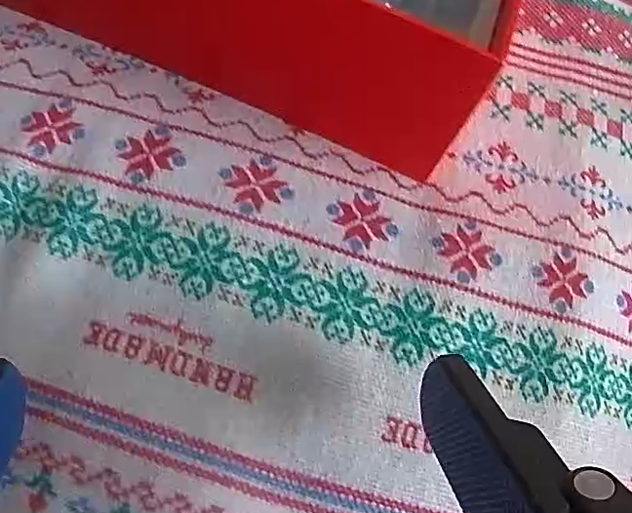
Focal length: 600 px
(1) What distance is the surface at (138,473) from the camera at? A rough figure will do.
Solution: approx. 121 millimetres
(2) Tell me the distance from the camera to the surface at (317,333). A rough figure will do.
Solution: approx. 141 millimetres
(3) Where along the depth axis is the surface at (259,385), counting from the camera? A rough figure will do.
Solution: approx. 134 millimetres
